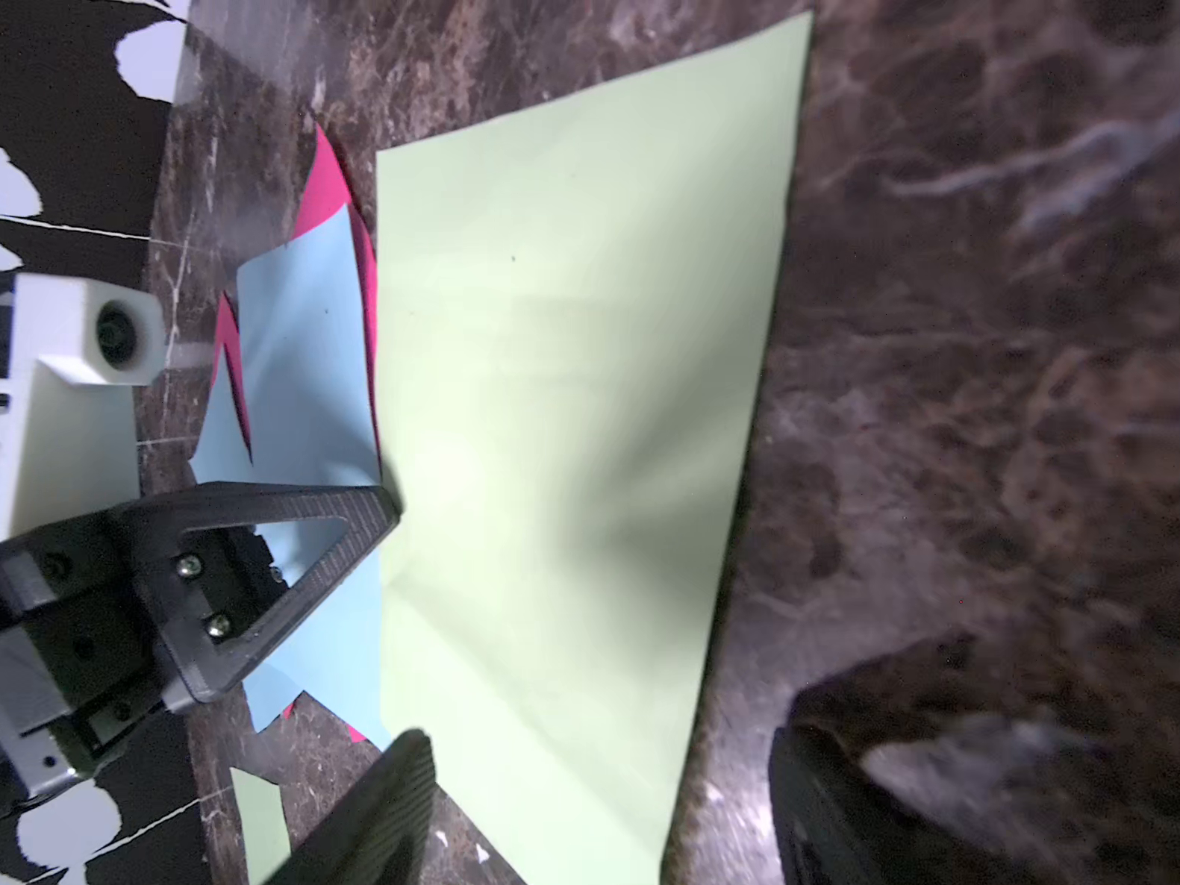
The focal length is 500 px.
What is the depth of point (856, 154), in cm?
8.0
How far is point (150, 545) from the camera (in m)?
0.149
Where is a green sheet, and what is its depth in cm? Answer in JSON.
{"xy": [584, 225], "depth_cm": 11.8}
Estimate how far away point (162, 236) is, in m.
0.419
